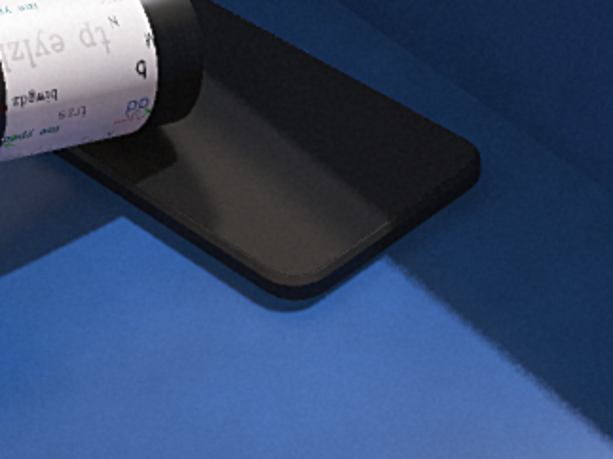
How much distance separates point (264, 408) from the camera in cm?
46.4

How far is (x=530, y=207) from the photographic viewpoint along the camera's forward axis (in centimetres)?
51.7

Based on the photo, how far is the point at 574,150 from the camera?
0.526 meters

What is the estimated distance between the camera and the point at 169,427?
461 mm

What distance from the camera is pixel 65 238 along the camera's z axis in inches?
20.32

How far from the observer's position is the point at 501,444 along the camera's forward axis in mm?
452

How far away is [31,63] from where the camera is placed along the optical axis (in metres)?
0.483

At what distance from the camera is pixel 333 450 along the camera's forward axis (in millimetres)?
453

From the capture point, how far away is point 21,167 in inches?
21.27
